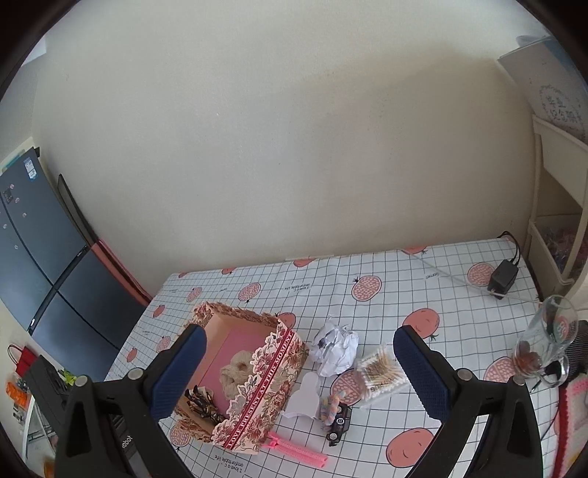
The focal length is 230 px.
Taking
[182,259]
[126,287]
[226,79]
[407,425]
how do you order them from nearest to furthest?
[407,425] < [226,79] < [182,259] < [126,287]

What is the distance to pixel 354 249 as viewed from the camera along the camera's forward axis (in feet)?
2.03

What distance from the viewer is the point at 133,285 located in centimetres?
144.6

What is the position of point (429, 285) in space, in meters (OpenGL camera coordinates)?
(0.260, -0.052, -0.395)

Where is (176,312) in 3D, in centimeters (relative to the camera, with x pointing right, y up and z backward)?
(-42.5, -18.3, -69.2)

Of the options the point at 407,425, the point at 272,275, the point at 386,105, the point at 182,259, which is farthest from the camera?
the point at 182,259

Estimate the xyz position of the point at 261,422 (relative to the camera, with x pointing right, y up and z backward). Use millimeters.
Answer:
(-58, -255, -284)

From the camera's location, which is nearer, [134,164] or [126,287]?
[134,164]

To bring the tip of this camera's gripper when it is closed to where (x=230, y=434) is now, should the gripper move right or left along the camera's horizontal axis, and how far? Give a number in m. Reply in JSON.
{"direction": "left", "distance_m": 0.096}

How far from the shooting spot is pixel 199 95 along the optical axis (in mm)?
416

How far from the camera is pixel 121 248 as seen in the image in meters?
1.16

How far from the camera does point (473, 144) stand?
1.044 ft

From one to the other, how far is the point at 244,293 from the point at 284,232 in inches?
8.29

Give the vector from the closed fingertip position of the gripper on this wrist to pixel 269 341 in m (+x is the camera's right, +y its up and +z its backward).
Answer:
(-0.043, -0.084, -0.190)

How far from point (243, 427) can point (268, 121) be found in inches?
22.95

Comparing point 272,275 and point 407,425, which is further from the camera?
point 272,275

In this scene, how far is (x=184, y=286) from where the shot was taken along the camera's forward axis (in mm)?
798

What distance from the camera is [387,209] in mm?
503

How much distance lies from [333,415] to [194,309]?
13.60 inches

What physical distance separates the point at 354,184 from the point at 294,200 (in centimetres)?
16.1

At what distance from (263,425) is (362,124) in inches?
22.81

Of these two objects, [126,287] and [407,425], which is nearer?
[407,425]

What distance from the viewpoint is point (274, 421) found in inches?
12.31

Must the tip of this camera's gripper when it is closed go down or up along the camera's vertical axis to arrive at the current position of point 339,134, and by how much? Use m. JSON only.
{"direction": "up", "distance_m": 0.300}

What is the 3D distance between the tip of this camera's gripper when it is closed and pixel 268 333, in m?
0.32

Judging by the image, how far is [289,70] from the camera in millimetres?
340

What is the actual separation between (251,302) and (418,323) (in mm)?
408
